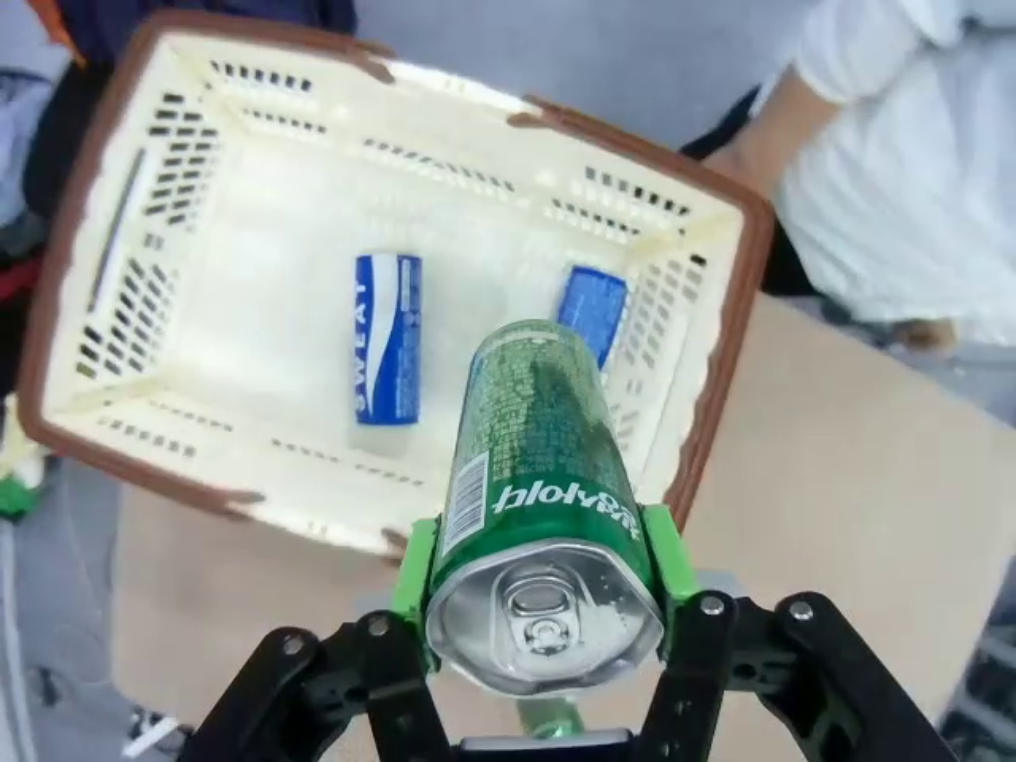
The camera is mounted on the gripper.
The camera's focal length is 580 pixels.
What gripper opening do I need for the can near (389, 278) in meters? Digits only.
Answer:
0.050
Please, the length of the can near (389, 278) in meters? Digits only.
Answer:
0.129
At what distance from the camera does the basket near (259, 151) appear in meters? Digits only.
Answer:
0.437
